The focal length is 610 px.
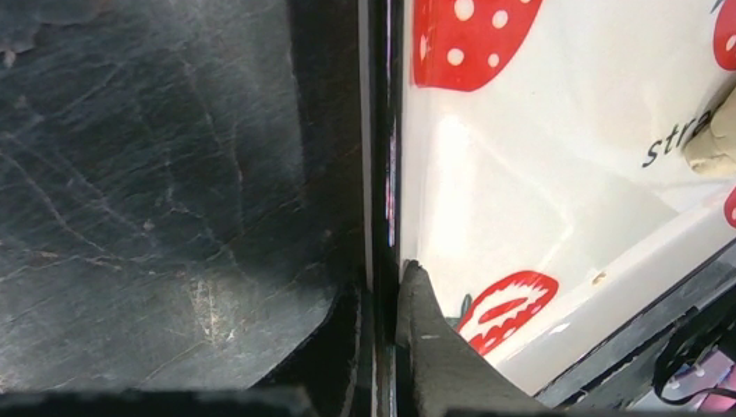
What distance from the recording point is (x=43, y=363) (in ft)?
0.358

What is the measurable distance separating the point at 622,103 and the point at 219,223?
124 mm

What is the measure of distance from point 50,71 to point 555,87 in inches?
4.44

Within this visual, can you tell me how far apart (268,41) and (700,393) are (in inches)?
23.35

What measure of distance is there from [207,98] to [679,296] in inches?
14.43

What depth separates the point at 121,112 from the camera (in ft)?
0.291

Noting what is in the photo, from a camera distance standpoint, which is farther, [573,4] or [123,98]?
[573,4]

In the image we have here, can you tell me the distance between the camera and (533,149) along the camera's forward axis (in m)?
0.160

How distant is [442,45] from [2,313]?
89 mm

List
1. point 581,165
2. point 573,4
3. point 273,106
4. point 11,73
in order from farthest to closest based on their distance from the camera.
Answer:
point 581,165 → point 573,4 → point 273,106 → point 11,73

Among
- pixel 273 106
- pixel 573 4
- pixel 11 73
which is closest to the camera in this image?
pixel 11 73

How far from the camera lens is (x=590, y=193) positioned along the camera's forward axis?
198 millimetres

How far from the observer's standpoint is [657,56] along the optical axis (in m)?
0.168

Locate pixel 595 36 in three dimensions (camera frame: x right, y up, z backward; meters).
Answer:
(0.056, 0.042, -0.146)

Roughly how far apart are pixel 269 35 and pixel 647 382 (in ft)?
1.603

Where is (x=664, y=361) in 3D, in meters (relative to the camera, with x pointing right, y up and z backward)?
(0.232, -0.120, -0.461)

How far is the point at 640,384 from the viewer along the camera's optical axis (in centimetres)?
47.2

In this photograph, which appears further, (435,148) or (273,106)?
(435,148)

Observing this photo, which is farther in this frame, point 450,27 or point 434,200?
point 434,200

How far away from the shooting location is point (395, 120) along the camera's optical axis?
117 mm

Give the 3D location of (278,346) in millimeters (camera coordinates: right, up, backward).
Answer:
(-22, -34, -149)

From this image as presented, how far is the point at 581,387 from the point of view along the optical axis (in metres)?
0.358

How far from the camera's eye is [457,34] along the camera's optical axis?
118mm
